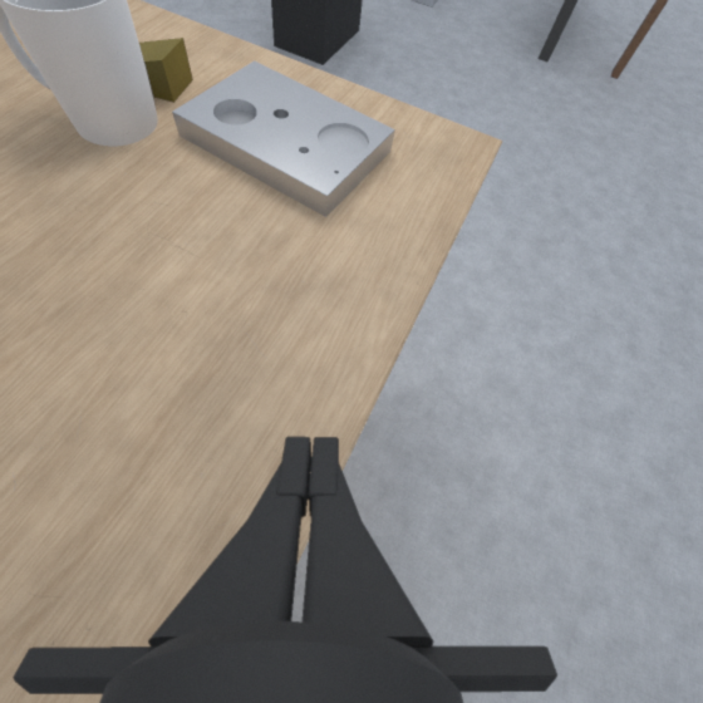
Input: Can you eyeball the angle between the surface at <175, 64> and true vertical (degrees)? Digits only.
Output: 0
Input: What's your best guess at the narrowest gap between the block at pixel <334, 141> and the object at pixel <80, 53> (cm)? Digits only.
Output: 2.5
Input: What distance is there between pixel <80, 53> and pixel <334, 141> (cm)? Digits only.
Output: 22.3
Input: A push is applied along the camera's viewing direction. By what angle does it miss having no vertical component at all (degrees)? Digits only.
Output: 62
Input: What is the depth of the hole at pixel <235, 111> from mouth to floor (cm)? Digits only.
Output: 1.2
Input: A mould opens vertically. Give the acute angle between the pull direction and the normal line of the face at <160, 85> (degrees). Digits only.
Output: 90
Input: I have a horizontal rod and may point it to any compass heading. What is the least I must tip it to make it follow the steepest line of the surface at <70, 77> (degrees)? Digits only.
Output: 87
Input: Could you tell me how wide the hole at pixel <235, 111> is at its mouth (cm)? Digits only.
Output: 4.4
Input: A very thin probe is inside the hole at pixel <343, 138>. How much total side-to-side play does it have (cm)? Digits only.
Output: 5.3
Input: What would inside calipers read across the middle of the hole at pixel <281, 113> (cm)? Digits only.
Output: 1.6
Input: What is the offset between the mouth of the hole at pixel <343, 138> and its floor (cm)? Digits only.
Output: 0.5
